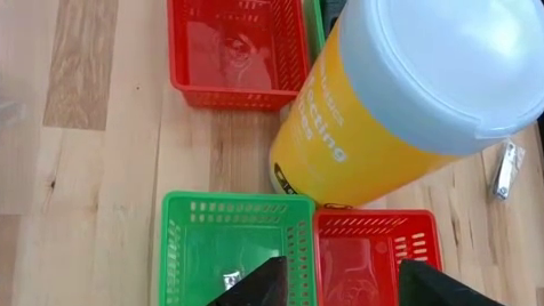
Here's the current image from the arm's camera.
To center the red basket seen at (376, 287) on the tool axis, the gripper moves 2.2 inches right and 5.6 inches down.
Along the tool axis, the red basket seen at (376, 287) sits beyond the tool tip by 8.3 inches.
